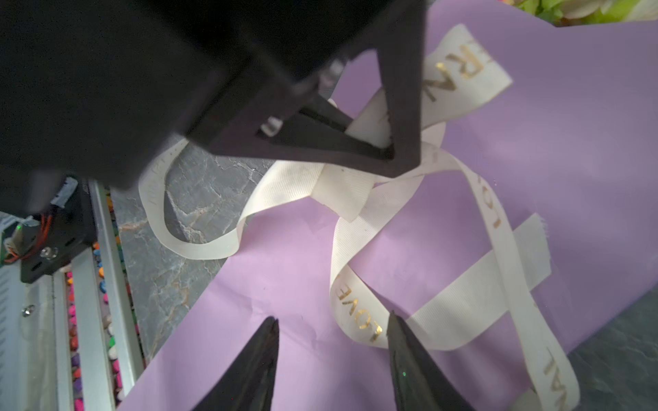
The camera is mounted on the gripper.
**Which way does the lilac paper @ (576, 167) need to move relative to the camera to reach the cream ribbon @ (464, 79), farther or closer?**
closer

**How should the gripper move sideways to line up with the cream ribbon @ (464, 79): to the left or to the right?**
right

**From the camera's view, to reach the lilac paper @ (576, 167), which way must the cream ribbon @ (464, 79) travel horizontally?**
right

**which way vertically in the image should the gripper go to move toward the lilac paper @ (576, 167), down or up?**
up

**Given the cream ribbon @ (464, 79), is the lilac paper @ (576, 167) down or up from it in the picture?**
down

